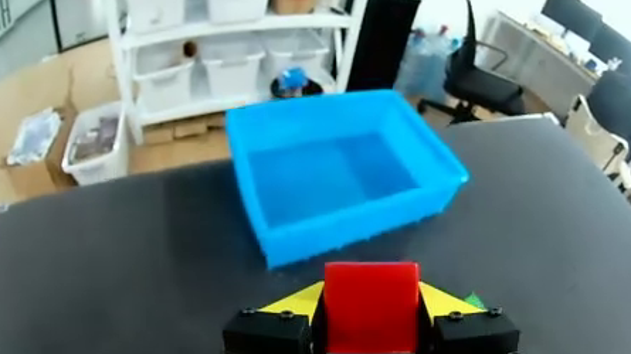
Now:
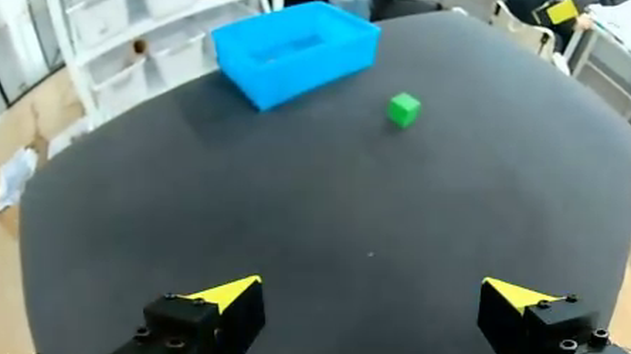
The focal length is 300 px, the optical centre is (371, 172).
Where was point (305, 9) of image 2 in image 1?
[373, 99]
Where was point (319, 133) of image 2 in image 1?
hidden
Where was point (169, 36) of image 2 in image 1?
[227, 44]
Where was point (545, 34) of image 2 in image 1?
[620, 144]
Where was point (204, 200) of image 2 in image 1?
out of view
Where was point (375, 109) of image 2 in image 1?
hidden
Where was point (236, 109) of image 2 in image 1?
[236, 247]
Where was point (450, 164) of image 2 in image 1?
out of view
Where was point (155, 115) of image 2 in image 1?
[138, 207]
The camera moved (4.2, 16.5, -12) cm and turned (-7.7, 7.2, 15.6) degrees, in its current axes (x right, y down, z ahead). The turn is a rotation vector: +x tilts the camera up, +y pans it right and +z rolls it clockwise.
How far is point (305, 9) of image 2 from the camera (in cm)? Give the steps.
Match in image 1: (373, 99)
Lens distortion: too large to triangulate
Estimated depth ~ 49.1 cm
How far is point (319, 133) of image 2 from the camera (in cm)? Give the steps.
Match in image 1: hidden, so can't triangulate
Estimated depth ~ 37.3 cm
